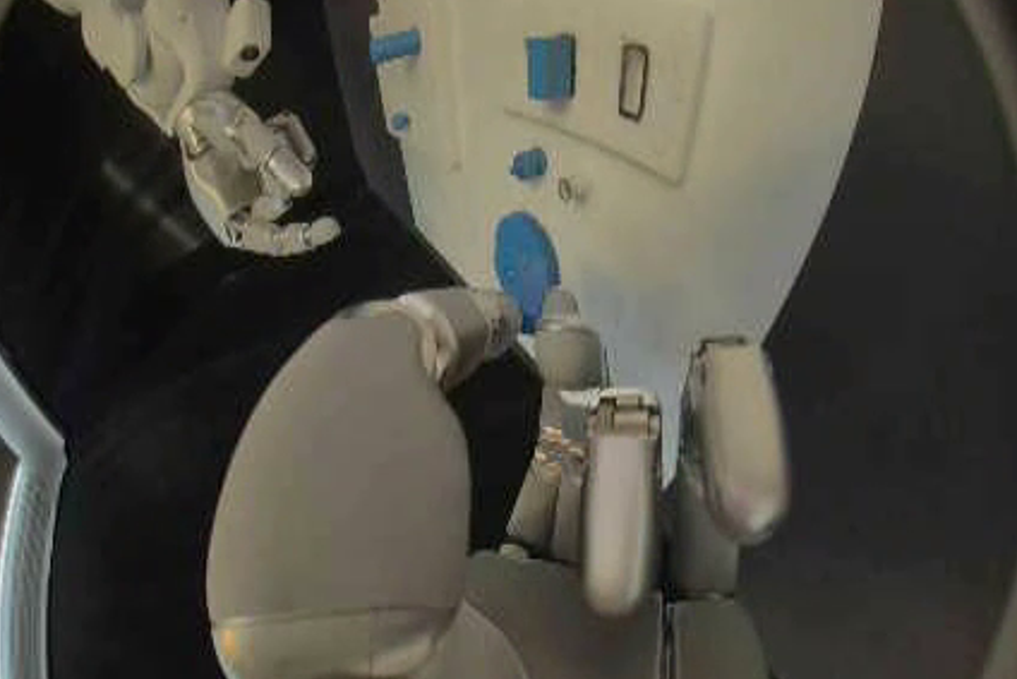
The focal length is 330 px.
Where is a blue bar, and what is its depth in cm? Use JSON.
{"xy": [399, 44], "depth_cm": 19.7}
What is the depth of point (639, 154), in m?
0.12
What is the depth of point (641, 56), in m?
0.10
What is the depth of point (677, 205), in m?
0.13
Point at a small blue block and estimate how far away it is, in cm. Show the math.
Pixel: (550, 56)
Edges: (550, 37), (550, 99)
Apparent size = 99 − 37 = 62 px
Physical size ≈ 2.4 cm
Depth = focal length × physical size / apparent size = 330 × 2.4 / 62 = 12.8 cm
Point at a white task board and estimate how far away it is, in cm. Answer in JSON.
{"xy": [713, 164], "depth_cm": 10.0}
